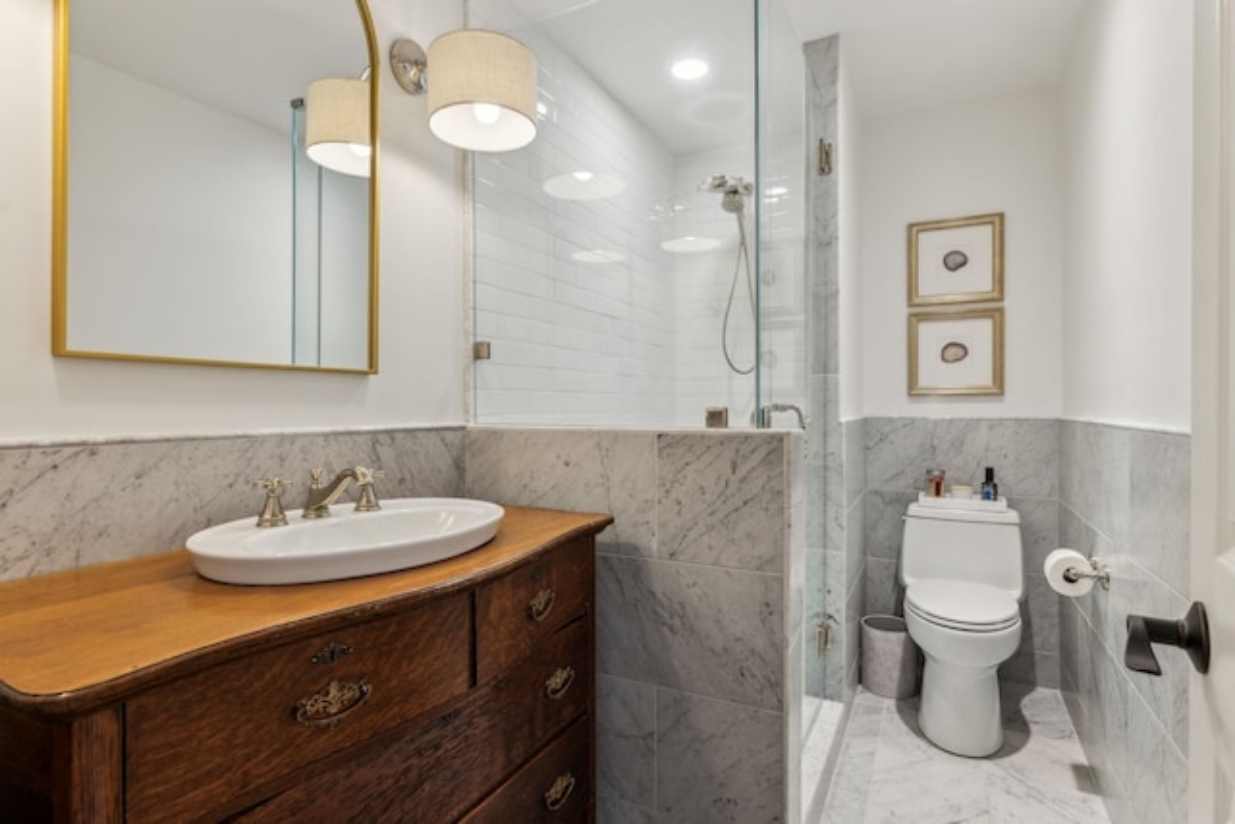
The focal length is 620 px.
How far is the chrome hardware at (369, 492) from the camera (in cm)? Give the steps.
Edge pixels: (367, 467), (367, 512)
Actual size ≈ 9.4 cm
Size in the image = 512 − 467 = 45 px
Depth = focal length × actual size ÷ size in the image = 620 × 9.4 ÷ 45 = 129.5 cm
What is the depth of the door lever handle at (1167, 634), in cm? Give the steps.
Edge pixels: (1125, 640), (1210, 639)
Actual size ≈ 8.9 cm
Size in the image = √((1210 − 1125)² + (640 − 639)²) = 85 px
Depth = focal length × actual size ÷ size in the image = 620 × 8.9 ÷ 85 = 64.9 cm
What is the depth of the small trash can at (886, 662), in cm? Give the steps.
Edge pixels: (889, 614), (889, 699)
Actual size ≈ 35.3 cm
Size in the image = 699 − 614 = 85 px
Depth = focal length × actual size ÷ size in the image = 620 × 35.3 ÷ 85 = 257.5 cm
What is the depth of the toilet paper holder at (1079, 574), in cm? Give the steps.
Edge pixels: (1063, 571), (1111, 579)
Actual size ≈ 13.3 cm
Size in the image = √((1111 − 1063)² + (579 − 571)²) = 49 px
Depth = focal length × actual size ÷ size in the image = 620 × 13.3 ÷ 49 = 168.3 cm
